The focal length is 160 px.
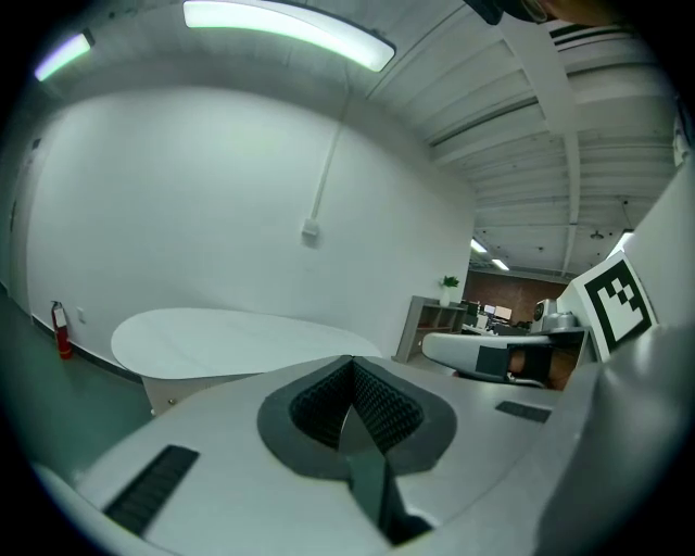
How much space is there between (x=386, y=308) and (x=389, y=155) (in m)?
1.243

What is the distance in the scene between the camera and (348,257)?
1093 mm

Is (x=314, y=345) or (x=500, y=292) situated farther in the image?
(x=500, y=292)

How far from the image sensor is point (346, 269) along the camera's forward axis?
1103 millimetres

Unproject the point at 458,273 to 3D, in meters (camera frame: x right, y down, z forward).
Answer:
(1.286, -0.044, 1.696)

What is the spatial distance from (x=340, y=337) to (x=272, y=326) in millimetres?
383

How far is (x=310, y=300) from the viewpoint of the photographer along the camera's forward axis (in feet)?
3.359

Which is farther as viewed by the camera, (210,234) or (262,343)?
(210,234)

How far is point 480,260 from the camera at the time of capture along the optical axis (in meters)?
4.390

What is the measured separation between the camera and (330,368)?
3.58 inches

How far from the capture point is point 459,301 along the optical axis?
1788 millimetres

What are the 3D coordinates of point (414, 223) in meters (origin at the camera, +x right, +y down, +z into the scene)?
(0.561, -0.459, 1.300)

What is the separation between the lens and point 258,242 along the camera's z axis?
85.2 centimetres

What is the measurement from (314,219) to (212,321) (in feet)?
2.547

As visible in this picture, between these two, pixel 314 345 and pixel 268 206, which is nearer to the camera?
pixel 314 345

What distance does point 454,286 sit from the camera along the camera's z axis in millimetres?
1439

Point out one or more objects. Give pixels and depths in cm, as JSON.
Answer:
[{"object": "table", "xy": [223, 339], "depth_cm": 54.1}]

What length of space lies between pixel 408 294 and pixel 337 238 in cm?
80.4
